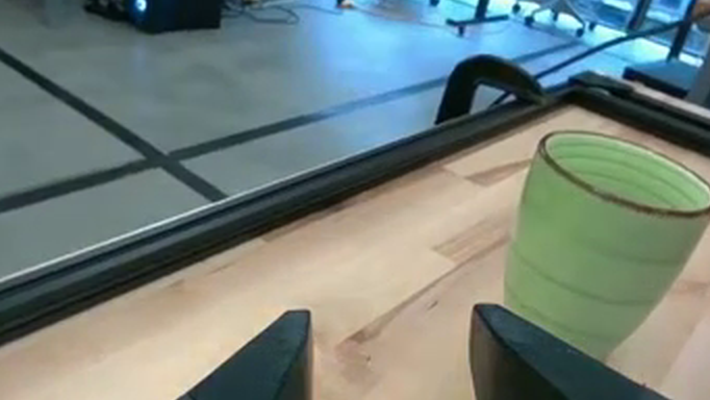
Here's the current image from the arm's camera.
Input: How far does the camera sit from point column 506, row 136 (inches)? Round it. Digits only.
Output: 26
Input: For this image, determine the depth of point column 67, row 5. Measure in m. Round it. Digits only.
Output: 3.56
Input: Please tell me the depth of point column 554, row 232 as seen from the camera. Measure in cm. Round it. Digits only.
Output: 33
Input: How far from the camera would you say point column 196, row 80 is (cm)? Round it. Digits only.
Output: 300
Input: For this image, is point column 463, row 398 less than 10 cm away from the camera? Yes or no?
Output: No
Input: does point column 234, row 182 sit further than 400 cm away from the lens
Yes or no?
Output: No
